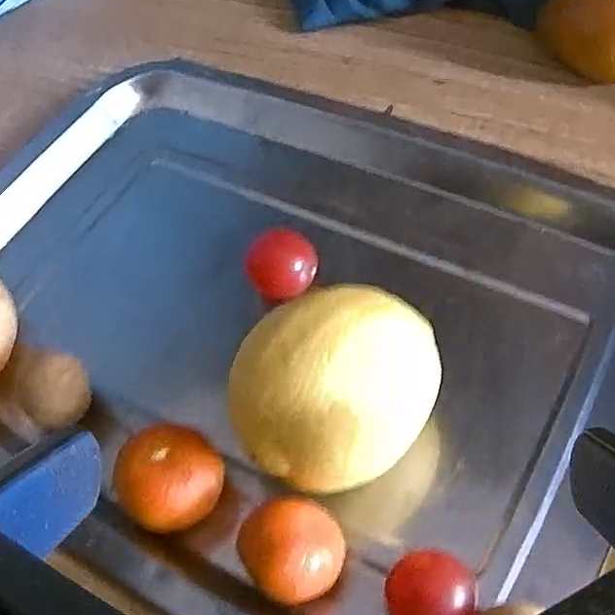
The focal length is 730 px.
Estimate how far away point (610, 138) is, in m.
0.294
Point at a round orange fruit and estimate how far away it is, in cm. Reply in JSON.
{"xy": [167, 479], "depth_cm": 19.3}
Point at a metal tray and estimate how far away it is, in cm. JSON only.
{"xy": [578, 307], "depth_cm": 24.1}
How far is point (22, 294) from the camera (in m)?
0.272
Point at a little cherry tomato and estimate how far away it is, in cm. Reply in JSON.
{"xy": [432, 593], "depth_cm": 16.9}
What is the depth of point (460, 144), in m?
0.277
